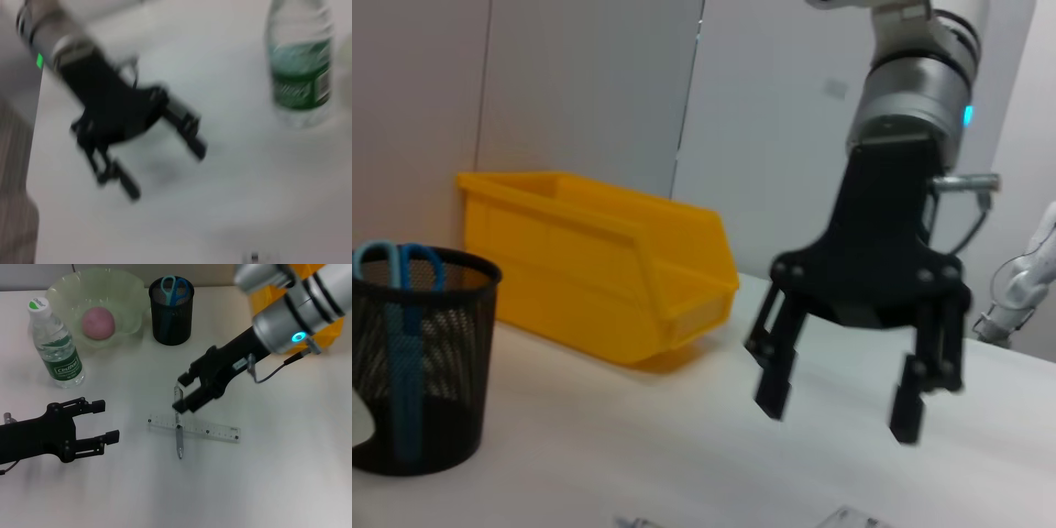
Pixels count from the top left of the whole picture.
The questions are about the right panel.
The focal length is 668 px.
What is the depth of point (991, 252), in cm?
226.8
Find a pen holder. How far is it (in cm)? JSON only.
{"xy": [418, 374], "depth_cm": 34.1}
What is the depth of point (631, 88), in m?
0.785
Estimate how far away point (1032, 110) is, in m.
2.168
